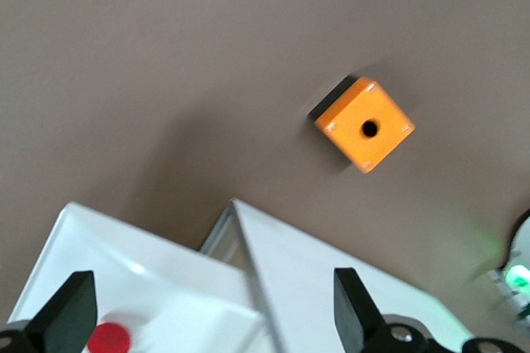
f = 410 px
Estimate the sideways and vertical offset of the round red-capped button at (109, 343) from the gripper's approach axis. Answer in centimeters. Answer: 9.9 to the left, 14.1 down
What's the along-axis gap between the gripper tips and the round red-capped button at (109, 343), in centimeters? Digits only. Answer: 16.3
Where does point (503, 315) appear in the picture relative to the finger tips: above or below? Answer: below
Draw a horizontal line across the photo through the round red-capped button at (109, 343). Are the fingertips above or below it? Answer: above
